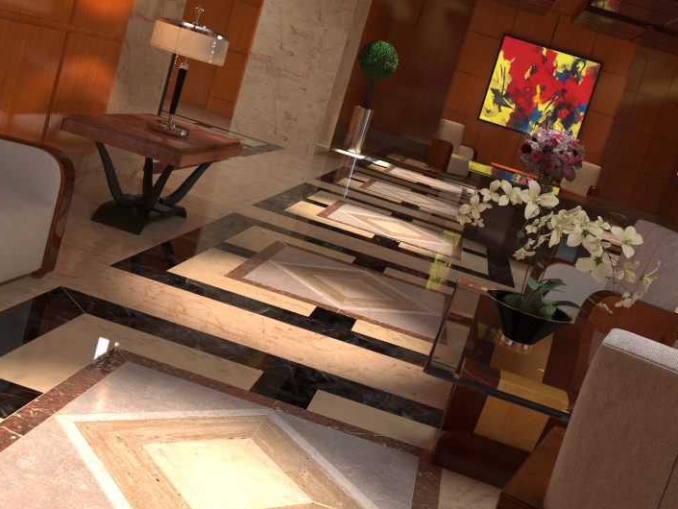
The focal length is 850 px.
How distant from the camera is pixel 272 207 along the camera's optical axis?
7.31m

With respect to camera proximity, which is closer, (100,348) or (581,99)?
(100,348)

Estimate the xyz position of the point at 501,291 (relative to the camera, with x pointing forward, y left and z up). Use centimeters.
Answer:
(332, -64, -15)

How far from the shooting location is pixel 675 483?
156cm

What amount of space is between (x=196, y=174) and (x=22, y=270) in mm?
2236

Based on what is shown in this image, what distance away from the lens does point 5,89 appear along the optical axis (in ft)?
14.8

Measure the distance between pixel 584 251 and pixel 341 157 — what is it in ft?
18.0

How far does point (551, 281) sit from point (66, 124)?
2992mm

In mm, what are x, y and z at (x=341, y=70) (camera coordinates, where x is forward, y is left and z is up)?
(12474, -36, 2717)

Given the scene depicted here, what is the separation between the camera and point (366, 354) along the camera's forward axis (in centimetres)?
420

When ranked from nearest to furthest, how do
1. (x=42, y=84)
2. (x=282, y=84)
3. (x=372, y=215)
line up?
(x=42, y=84) < (x=372, y=215) < (x=282, y=84)

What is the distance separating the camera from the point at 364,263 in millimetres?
6204

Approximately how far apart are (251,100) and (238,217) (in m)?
6.23

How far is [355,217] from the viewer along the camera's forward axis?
808 centimetres

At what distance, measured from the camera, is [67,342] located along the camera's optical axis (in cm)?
334

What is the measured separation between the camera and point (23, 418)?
106 inches

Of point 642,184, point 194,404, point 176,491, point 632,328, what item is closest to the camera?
point 176,491

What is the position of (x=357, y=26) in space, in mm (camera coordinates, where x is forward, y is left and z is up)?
(12643, -281, 3427)

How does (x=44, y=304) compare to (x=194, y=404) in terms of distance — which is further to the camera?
(x=44, y=304)

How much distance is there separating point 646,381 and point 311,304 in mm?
3300

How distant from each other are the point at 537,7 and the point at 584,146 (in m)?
3.26

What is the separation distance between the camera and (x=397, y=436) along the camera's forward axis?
10.9ft

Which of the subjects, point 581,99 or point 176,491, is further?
point 581,99
